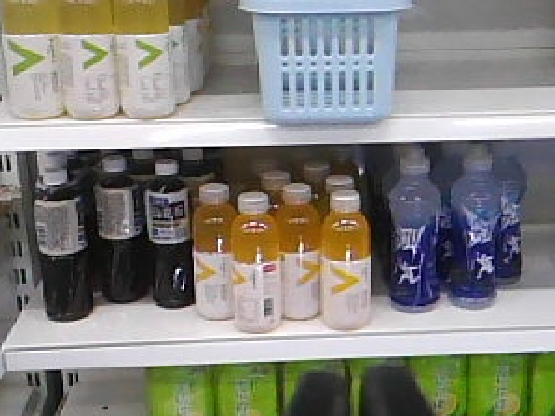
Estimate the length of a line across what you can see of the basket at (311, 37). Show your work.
True size ≈ 14.5 cm
Edge pixels: (256, 39), (396, 36)
Apparent size = √((396 - 256)² + (39 - 36)²) = 140 px
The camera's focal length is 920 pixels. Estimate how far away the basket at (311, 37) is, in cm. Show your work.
Depth = focal length × true size / apparent size = 920 × 14.5 / 140 = 95.3 cm
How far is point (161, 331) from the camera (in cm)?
125.0
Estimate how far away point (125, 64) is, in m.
1.037
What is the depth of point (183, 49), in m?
1.101
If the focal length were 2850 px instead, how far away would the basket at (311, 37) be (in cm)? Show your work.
Depth = focal length × true size / apparent size = 2850 × 14.5 / 140 = 295.2 cm
